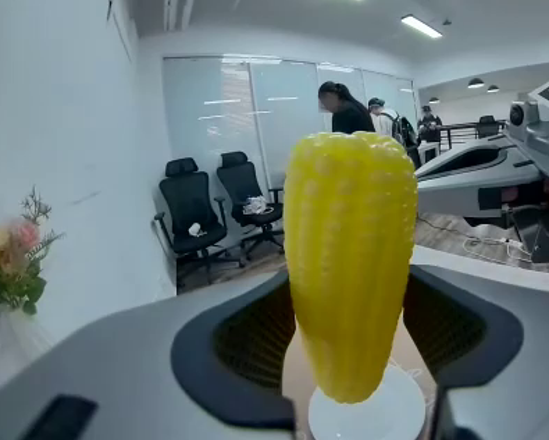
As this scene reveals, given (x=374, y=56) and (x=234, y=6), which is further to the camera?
(x=374, y=56)

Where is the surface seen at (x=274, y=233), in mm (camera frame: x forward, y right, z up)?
(2705, -3, -165)

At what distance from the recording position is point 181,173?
225.8cm

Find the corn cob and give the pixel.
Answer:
[348, 262]

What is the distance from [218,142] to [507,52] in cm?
560.7

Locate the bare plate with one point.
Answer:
(369,422)

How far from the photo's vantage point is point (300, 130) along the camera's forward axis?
2786 mm

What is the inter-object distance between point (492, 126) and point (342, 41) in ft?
11.49

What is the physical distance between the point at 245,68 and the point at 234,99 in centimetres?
44.0

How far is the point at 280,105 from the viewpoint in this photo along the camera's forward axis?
8.458ft

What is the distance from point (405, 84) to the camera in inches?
135.55

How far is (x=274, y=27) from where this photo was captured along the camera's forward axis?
86.66 inches

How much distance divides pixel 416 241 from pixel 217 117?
2.57 meters

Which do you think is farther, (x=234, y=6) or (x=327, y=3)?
(x=327, y=3)

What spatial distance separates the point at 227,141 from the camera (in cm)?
246.2

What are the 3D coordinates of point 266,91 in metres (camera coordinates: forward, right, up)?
(2.462, -0.194, 1.650)

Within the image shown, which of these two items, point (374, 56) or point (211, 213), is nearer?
point (211, 213)

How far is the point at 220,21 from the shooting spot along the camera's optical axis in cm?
196.1

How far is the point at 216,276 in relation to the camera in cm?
219.1
